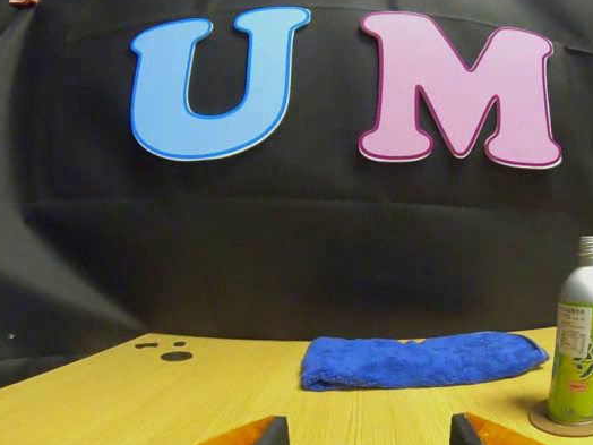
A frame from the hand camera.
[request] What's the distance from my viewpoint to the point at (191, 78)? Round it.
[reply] roughly 60 cm
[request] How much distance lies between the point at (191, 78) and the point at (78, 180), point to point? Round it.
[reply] roughly 31 cm
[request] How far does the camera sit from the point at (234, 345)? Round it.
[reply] roughly 65 cm
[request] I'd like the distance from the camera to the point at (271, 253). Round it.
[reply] roughly 61 cm
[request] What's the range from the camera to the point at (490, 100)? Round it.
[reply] roughly 54 cm
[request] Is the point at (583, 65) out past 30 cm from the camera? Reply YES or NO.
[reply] YES
